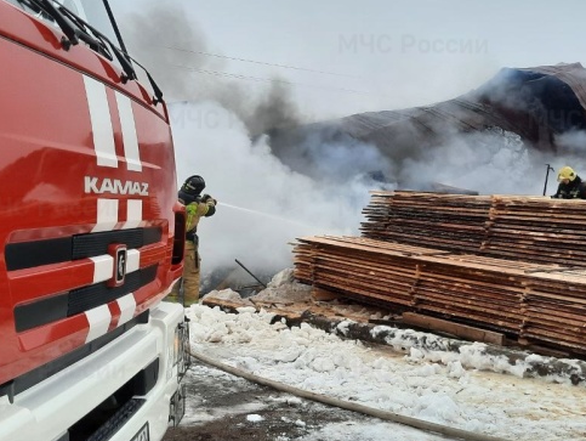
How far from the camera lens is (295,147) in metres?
16.9

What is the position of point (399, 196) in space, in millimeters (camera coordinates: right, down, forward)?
(1776, -410, 9892)

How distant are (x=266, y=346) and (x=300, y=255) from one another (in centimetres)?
302

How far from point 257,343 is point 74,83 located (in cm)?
539

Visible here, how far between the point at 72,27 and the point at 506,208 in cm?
749

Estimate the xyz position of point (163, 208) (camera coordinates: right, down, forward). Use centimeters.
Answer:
(-60, -6, 270)

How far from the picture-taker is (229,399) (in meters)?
5.14

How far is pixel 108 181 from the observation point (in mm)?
2046

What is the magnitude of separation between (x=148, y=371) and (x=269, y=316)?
5.42m

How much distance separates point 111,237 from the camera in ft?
6.98

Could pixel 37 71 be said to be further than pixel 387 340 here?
No

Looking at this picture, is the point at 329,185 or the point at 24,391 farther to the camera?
the point at 329,185

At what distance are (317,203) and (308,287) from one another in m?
5.51

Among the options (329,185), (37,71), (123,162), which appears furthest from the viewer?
(329,185)

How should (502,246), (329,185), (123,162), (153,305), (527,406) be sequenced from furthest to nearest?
(329,185)
(502,246)
(527,406)
(153,305)
(123,162)

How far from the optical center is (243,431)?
14.4ft

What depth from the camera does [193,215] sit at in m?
7.74

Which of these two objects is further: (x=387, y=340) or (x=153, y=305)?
(x=387, y=340)

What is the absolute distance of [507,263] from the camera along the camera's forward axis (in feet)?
25.2

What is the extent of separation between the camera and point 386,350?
6944 millimetres

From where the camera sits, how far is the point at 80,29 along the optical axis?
219 centimetres

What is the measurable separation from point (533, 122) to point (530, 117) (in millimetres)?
156

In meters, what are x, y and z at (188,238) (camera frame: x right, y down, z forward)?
(-1.42, 0.25, 7.97)
